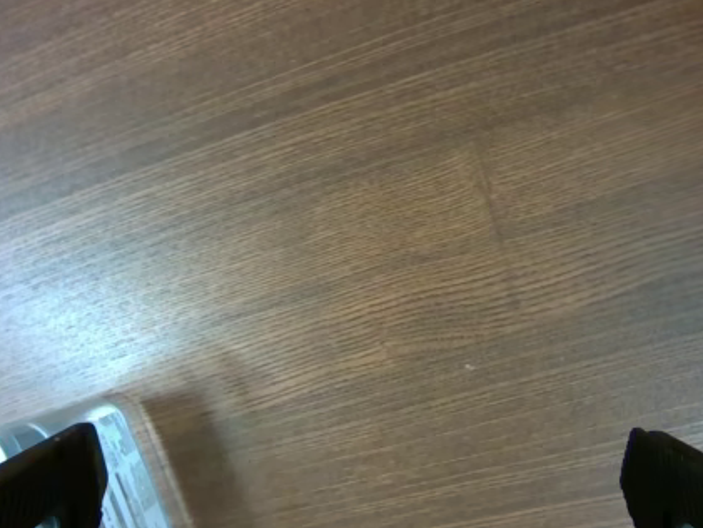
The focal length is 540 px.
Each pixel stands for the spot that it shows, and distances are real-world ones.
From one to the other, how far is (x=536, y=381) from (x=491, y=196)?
0.336 ft

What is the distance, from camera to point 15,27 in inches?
13.22

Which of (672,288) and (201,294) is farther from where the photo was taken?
(201,294)

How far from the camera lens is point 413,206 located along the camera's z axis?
297 mm

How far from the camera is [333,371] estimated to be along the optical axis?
0.994 feet

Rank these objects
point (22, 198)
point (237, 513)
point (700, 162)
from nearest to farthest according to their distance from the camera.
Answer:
point (700, 162) → point (237, 513) → point (22, 198)

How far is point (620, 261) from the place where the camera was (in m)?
0.279

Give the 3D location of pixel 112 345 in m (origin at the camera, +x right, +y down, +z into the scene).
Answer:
(-0.139, 0.047, 0.323)

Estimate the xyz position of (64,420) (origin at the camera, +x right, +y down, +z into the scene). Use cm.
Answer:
(-16.8, 9.2, 32.7)

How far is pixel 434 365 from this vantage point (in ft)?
0.965

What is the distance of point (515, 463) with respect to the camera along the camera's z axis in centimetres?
28.7

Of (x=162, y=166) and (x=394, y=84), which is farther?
(x=162, y=166)

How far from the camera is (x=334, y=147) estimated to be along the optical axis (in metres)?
0.304

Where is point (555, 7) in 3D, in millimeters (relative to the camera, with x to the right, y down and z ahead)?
(111, -140, 286)

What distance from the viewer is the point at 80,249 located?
0.327m

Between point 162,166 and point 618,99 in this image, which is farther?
point 162,166

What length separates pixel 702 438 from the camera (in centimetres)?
27.2

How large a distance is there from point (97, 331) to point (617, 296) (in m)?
0.293

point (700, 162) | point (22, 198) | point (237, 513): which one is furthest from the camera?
point (22, 198)

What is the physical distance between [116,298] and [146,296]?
0.019m

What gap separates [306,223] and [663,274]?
194mm

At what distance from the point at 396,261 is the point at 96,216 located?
0.590 feet

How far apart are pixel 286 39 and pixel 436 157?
0.111m
